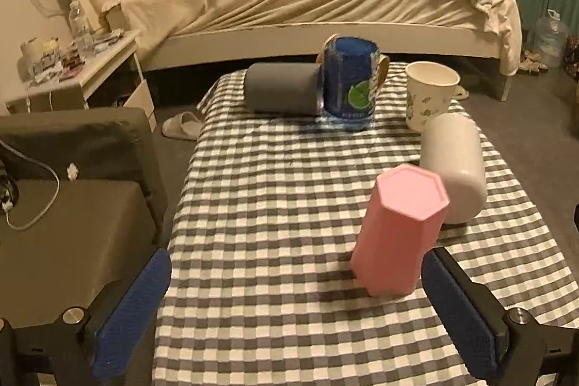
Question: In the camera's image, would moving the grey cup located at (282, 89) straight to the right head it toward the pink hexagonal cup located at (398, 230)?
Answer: Yes

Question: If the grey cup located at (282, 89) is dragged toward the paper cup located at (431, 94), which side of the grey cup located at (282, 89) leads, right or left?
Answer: Right

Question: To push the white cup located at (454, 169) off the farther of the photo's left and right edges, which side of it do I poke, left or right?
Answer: Right

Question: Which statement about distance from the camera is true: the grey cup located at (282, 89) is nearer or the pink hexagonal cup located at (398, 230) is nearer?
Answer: The pink hexagonal cup is nearer

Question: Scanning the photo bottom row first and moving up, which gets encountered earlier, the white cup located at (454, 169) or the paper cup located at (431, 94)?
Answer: The white cup

